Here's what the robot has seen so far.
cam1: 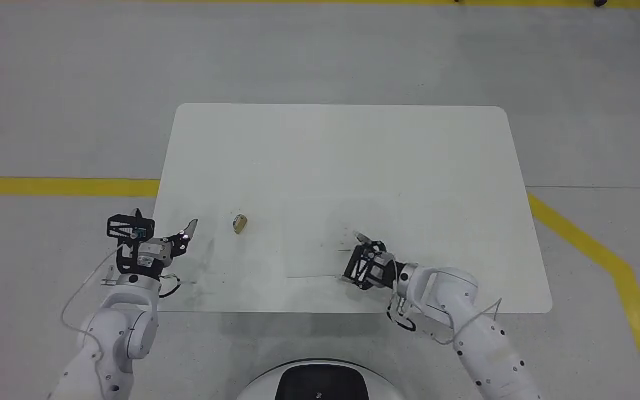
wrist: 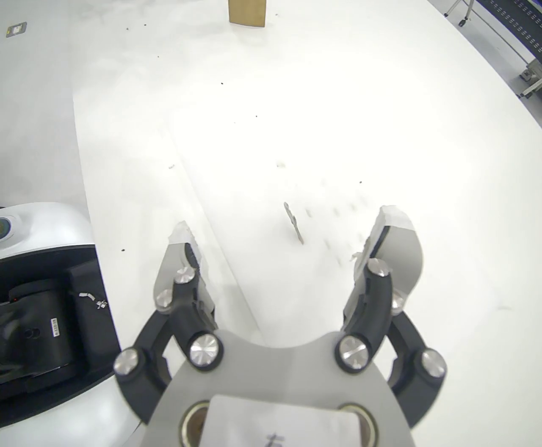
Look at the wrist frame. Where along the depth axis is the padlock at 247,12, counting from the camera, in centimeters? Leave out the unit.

23.2

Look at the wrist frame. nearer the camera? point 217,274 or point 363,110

point 217,274

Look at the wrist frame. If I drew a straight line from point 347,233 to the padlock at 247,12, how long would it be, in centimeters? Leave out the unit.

28.4

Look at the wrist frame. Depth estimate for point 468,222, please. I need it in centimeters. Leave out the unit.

19.0

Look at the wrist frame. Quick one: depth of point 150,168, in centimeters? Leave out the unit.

16.6

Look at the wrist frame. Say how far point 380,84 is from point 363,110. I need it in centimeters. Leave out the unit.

5.7

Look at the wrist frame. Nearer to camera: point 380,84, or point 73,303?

point 380,84

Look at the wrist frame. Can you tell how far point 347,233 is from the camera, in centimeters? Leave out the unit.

16.7

